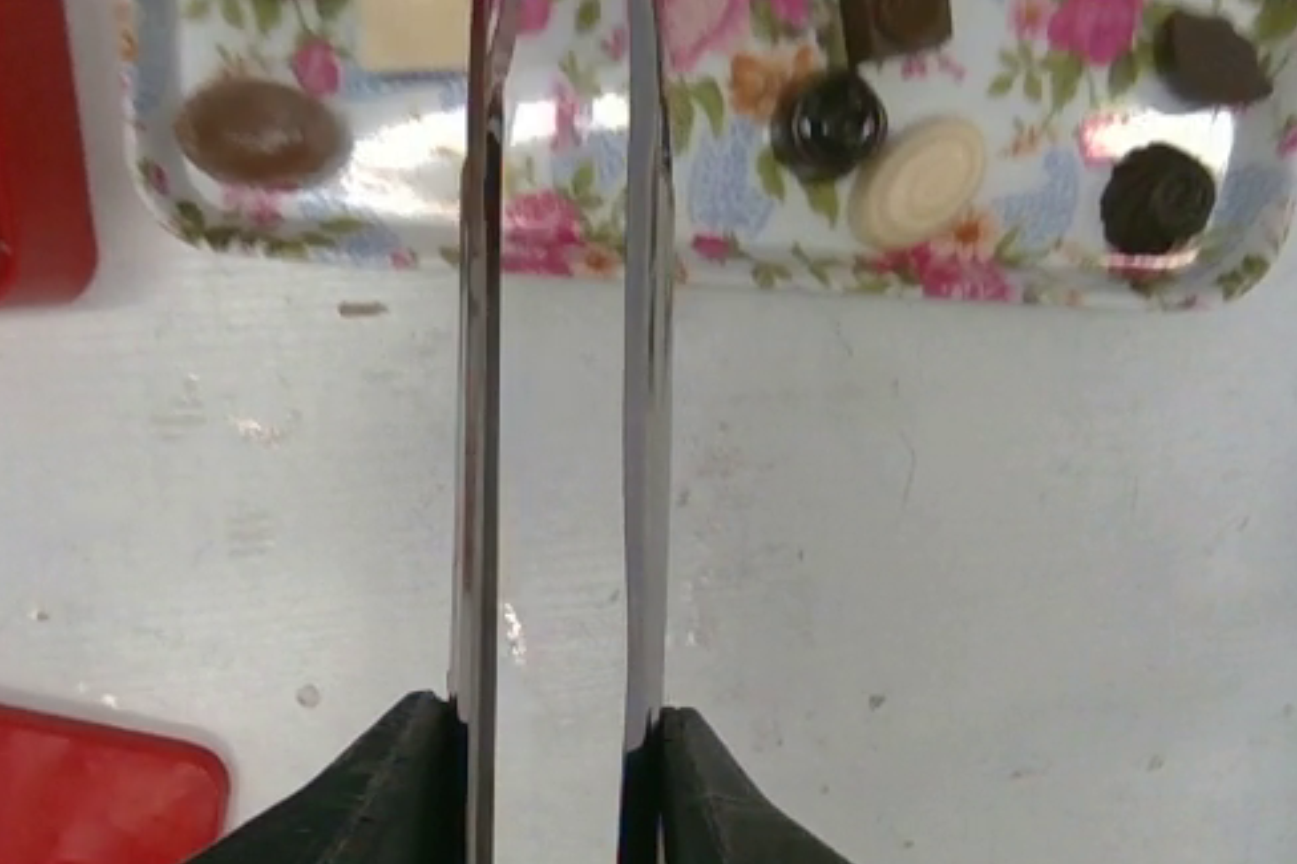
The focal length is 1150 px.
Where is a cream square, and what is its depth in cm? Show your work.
Pixel: (415, 38)
Endpoints: (354, 9), (471, 9)
Span in the image = 471 − 354 = 117 px
True span ≈ 2.7 cm
Distance from the camera = focal length × true span / span in the image = 1150 × 2.7 / 117 = 26.5 cm
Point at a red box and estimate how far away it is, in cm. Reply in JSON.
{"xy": [17, 136], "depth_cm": 24.4}
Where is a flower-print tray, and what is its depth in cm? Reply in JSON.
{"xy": [1043, 70], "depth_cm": 29.6}
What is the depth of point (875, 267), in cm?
30.2
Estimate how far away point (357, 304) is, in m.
0.304
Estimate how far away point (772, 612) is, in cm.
33.5
